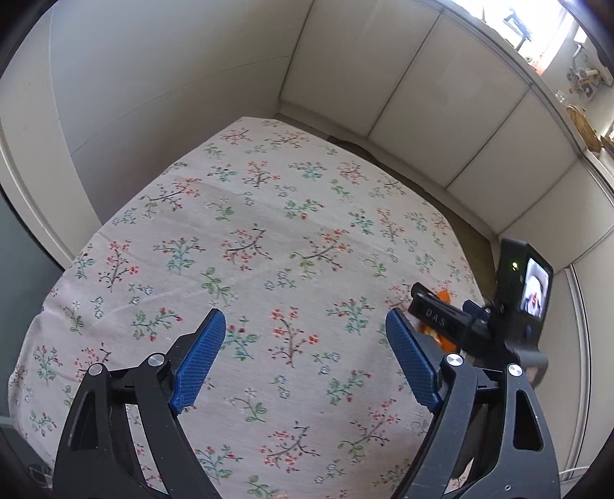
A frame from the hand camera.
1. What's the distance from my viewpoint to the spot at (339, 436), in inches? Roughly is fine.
7 in
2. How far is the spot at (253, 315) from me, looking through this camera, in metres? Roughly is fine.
0.22 m
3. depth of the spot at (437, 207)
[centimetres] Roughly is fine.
92 cm
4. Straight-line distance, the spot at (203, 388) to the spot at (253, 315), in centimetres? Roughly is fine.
9 cm
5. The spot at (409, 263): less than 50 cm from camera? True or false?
true
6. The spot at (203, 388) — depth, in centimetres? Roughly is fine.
17 cm
